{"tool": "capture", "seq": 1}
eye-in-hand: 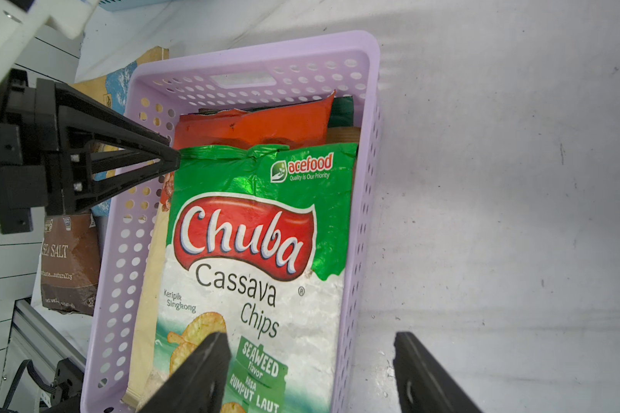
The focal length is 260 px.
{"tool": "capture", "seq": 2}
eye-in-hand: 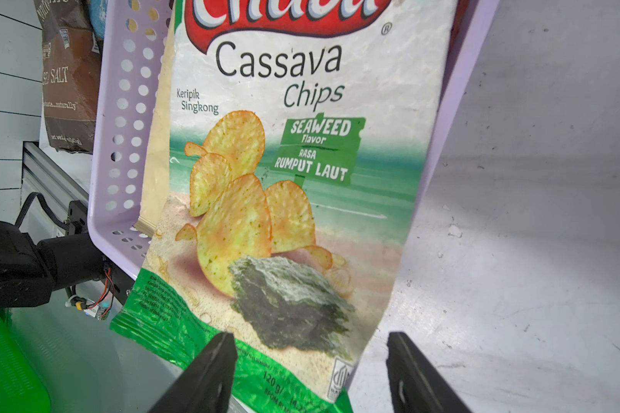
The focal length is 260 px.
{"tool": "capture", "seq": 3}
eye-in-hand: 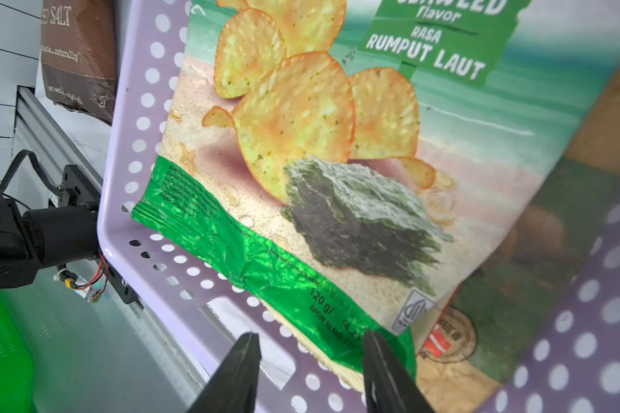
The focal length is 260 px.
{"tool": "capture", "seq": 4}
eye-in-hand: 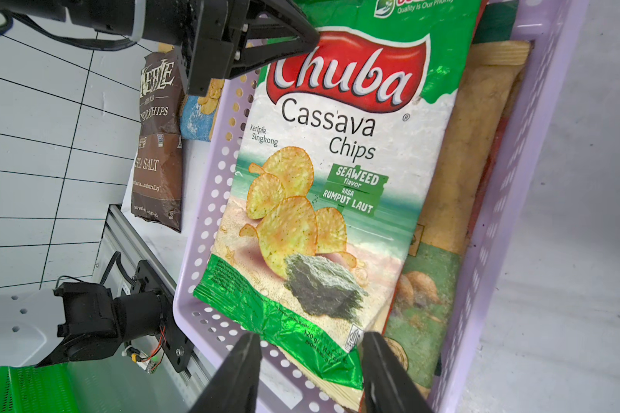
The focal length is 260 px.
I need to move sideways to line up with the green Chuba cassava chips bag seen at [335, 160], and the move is 0.7 in to the right.
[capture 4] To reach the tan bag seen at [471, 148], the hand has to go right.
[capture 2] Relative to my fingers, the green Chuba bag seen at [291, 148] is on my left.
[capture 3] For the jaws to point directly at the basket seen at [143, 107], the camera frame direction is up.
